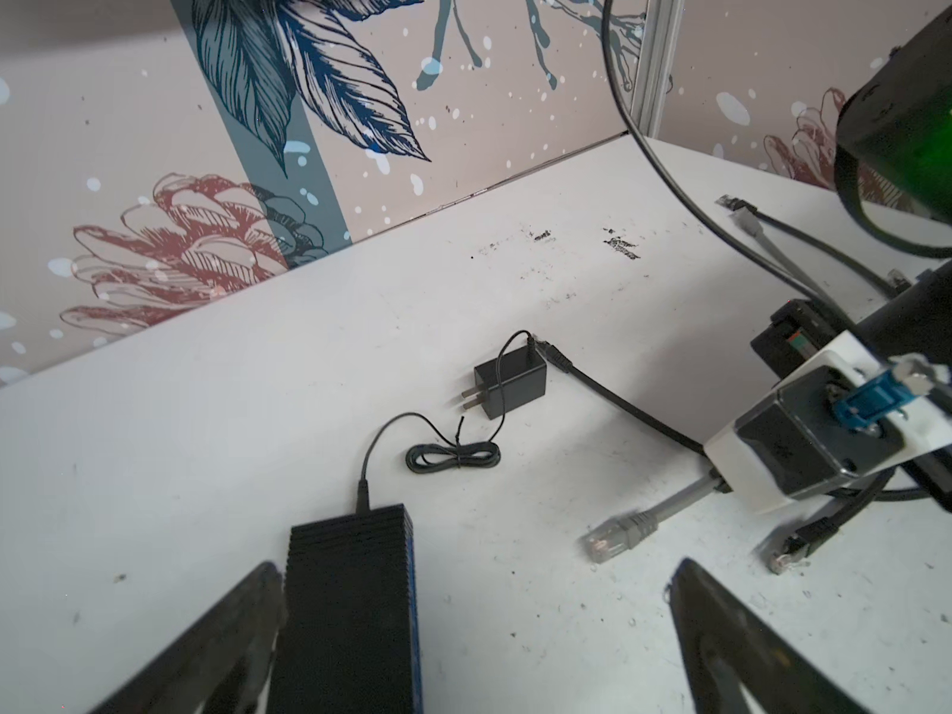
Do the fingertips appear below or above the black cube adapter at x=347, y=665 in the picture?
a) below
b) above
b
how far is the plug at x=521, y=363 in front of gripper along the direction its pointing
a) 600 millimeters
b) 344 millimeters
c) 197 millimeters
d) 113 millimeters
c
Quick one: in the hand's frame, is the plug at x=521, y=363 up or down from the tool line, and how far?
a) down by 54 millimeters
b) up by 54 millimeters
a
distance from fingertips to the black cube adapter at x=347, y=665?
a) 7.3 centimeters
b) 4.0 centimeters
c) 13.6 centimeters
c
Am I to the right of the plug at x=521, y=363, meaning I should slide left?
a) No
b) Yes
a
